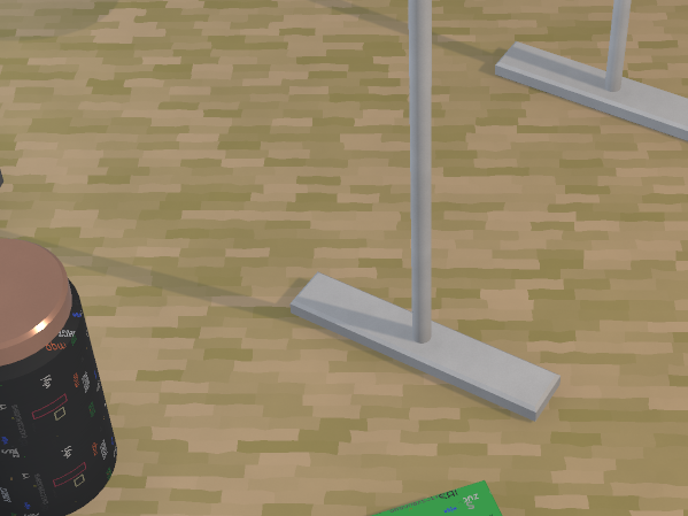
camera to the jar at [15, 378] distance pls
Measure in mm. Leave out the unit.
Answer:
688
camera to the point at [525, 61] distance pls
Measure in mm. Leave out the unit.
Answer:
1007
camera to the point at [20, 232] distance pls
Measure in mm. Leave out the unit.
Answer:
928
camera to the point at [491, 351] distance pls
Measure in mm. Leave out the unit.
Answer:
829
